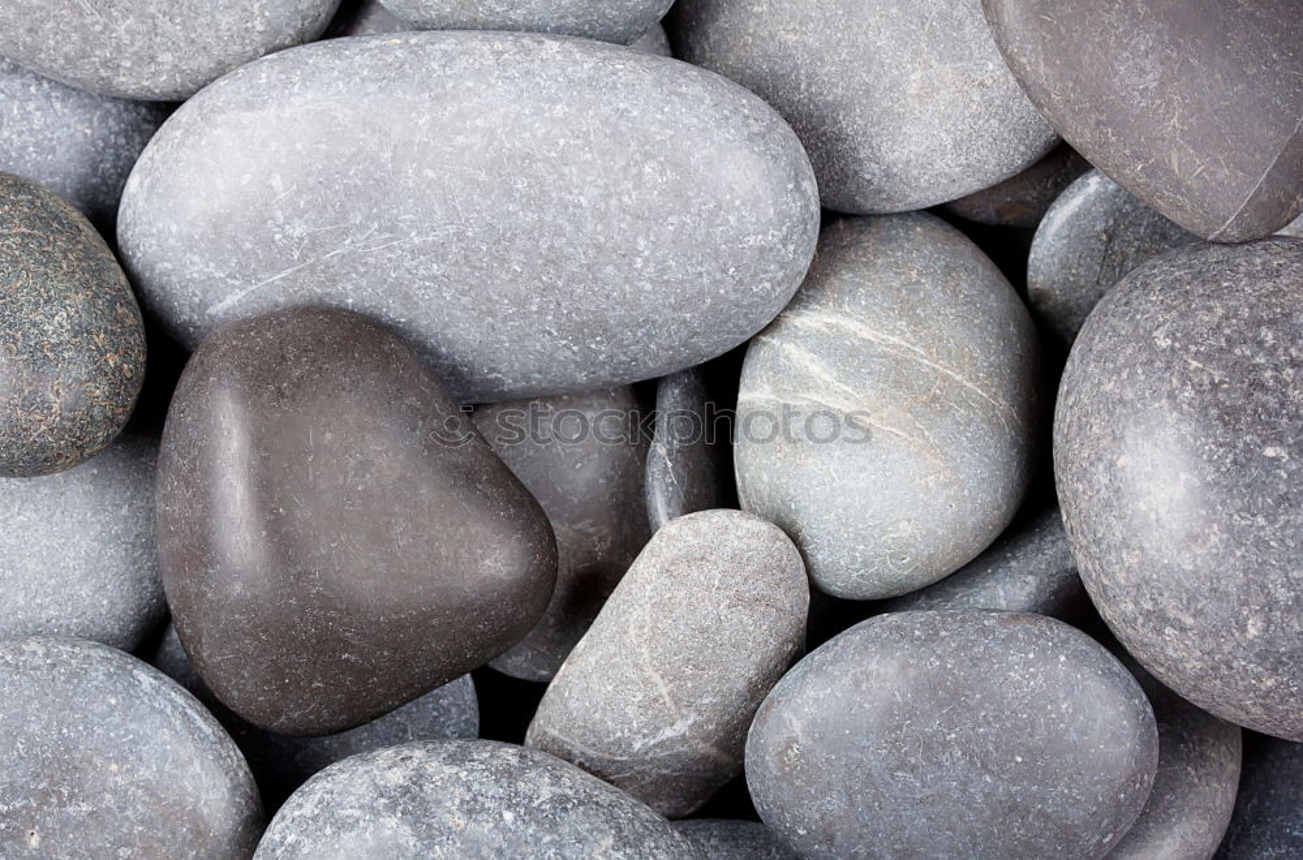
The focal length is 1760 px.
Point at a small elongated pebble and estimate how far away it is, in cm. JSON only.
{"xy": [890, 408], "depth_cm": 18.7}
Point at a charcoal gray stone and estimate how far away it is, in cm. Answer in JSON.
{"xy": [468, 226], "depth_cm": 18.0}
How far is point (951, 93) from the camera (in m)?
0.191
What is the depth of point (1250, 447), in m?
0.168
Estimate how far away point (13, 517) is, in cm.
18.8
